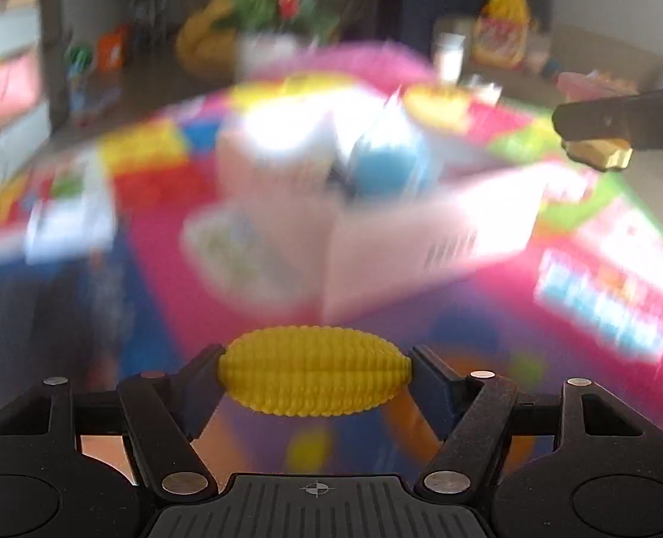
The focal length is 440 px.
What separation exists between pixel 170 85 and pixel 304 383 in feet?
10.48

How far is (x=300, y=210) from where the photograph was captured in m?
0.26

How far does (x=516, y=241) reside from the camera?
1.100 feet

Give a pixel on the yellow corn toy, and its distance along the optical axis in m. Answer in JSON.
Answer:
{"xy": [315, 369], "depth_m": 0.129}

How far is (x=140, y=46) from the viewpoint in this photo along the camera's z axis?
416.0 centimetres

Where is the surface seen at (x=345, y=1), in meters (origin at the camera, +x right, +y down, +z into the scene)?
(0.152, -2.436, 3.551)

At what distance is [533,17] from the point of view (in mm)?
2009

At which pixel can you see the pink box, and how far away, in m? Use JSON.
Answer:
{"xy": [408, 235], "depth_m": 0.262}

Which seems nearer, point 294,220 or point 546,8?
point 294,220

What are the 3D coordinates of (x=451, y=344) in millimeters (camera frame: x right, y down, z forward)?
(70, 44, 252)

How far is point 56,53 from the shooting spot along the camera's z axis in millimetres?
1940

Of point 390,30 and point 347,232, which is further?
point 390,30

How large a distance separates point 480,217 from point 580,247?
17.5cm

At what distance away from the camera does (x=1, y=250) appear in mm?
290

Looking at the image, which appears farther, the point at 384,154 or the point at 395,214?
the point at 384,154

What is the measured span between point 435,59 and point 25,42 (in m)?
1.91

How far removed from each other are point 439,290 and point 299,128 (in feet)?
0.67

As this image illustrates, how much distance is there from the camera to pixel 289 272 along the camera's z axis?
29.5 cm

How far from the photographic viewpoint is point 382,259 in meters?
0.26
